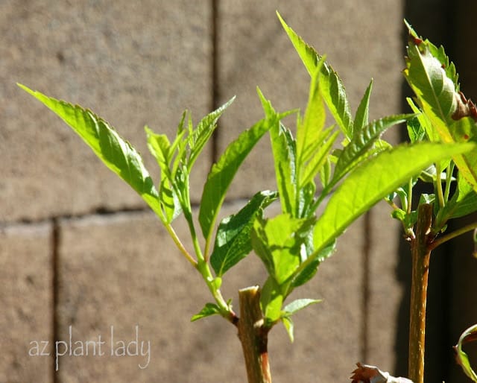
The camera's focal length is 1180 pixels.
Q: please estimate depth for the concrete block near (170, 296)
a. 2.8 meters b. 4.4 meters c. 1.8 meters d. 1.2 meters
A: c. 1.8 meters
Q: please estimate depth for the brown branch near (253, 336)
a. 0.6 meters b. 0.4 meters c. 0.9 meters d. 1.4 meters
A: a. 0.6 meters
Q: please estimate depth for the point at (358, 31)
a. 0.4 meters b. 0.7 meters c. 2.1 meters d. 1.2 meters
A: c. 2.1 meters
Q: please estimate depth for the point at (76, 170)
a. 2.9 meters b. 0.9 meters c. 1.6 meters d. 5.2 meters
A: c. 1.6 meters
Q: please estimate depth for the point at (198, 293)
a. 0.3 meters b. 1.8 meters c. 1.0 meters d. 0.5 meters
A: b. 1.8 meters
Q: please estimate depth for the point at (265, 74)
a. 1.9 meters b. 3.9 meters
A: a. 1.9 meters
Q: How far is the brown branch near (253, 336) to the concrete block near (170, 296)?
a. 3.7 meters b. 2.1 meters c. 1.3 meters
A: c. 1.3 meters
